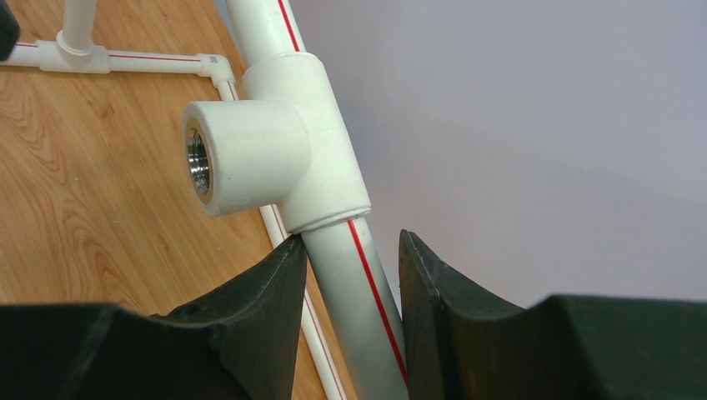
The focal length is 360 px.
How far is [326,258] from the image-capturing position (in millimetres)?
123

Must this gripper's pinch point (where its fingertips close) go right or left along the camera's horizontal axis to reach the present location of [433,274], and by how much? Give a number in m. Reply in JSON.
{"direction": "right", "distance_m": 0.028}

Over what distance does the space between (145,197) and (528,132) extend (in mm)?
476

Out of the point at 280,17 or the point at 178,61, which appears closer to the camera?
the point at 280,17

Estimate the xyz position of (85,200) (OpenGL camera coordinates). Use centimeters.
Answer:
(-30.6, -0.3, -41.0)

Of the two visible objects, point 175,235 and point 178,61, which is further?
point 178,61

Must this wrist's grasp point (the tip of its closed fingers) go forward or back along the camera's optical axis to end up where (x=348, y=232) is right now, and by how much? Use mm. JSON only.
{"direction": "back", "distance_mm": 26}

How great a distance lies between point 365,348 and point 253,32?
12.0 centimetres

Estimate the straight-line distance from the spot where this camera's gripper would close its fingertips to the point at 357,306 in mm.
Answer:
35

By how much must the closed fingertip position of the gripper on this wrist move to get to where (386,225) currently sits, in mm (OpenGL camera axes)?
(67, -28, -450)

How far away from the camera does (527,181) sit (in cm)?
43.5

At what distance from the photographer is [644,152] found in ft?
1.17

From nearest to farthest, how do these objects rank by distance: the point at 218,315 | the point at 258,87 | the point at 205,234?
the point at 218,315 → the point at 258,87 → the point at 205,234

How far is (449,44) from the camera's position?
0.43 metres

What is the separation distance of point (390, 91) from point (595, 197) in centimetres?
28.7

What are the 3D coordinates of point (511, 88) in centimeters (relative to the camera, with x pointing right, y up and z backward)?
(18.6, 12.6, -41.0)

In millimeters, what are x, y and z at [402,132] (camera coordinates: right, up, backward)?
(76, 95, -520)

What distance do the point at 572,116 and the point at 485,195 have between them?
0.456 ft

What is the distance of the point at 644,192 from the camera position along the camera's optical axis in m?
0.37

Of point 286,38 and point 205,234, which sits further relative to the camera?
point 205,234

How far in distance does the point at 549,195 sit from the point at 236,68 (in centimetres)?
51.3

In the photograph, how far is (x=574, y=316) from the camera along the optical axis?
0.03m

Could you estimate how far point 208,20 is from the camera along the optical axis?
59.5 centimetres

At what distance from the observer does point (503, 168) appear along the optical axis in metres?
0.45

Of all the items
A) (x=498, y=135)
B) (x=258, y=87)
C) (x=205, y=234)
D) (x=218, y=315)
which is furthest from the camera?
(x=205, y=234)

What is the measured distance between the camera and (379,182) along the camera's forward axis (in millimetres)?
576

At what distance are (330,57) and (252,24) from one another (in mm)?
443
